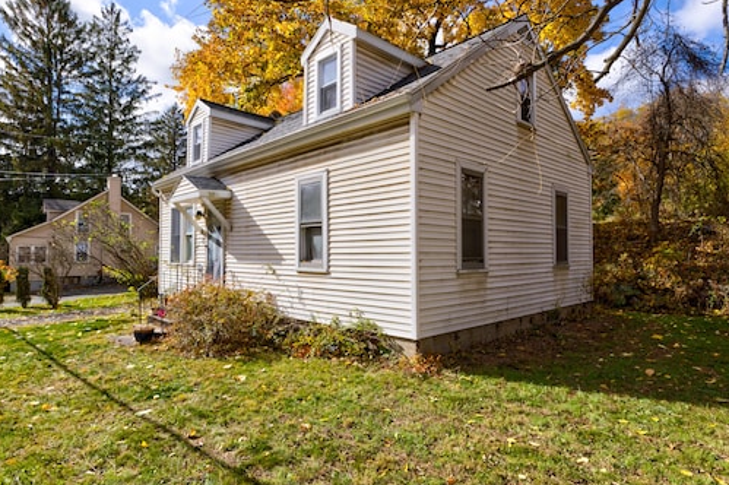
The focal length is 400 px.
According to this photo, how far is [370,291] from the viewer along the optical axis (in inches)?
267

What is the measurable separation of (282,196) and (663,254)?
11.1 metres

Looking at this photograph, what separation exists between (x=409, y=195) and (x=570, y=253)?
235 inches

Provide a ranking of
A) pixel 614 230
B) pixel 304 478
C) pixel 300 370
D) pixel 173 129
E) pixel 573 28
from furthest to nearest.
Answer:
pixel 173 129 > pixel 614 230 > pixel 573 28 > pixel 300 370 > pixel 304 478

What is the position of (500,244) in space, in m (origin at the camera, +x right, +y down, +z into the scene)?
(2.61, 0.05, 7.86)

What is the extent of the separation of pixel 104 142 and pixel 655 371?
3719cm

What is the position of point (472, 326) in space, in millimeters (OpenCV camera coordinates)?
(1894, 1483, 7141)

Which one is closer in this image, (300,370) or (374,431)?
(374,431)

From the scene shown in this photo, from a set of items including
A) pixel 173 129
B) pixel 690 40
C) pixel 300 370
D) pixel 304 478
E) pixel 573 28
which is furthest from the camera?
pixel 173 129

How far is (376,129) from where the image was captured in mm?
6788

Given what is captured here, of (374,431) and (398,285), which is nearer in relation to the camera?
(374,431)

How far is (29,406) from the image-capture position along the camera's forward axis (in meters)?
4.68

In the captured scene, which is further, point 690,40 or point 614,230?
point 614,230

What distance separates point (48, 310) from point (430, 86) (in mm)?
15143

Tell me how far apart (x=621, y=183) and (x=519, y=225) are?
41.1ft

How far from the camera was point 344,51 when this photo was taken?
7984 mm

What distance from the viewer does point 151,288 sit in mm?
15232

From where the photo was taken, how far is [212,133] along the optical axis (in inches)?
468

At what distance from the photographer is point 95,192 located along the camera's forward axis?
31590 millimetres

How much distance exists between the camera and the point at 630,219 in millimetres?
16301

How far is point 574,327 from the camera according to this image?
29.1ft

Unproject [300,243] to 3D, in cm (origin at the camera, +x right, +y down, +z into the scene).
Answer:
(-129, 2, 800)

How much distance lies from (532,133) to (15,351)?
1126cm
